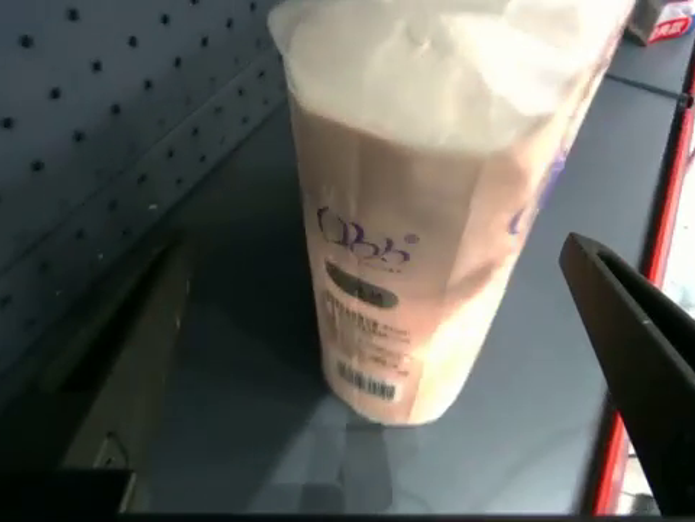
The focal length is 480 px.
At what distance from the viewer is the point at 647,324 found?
0.301 ft

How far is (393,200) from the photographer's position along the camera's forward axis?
0.10 metres

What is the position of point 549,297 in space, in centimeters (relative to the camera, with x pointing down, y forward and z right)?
(2.2, 28.4, 11.9)

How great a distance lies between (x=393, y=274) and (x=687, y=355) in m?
0.07

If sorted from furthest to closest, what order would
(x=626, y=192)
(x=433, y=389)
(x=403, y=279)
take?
(x=626, y=192) > (x=433, y=389) > (x=403, y=279)

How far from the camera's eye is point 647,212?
0.32 m

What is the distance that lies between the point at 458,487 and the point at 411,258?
0.525 feet

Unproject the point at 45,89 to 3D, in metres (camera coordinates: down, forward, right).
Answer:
(-0.084, 0.233, -0.148)

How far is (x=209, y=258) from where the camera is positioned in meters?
0.31

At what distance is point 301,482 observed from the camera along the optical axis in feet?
0.77

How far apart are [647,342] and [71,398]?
0.10 metres

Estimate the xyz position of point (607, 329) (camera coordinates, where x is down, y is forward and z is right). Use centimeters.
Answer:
(1.5, 10.4, 5.6)

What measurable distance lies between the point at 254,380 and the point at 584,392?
0.18m

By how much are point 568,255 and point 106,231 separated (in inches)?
10.59

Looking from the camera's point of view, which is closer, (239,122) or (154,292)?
(154,292)

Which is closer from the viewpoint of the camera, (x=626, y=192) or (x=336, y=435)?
(x=336, y=435)

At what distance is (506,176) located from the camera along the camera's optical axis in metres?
0.10

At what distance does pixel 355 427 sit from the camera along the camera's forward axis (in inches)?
9.83

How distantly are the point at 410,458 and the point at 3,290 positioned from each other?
9.10 inches

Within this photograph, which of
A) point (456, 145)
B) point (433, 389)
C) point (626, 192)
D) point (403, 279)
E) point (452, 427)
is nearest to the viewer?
point (456, 145)

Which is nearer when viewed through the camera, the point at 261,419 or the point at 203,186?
the point at 261,419

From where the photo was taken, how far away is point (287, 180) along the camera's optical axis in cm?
34.9

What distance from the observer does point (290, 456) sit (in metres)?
0.24
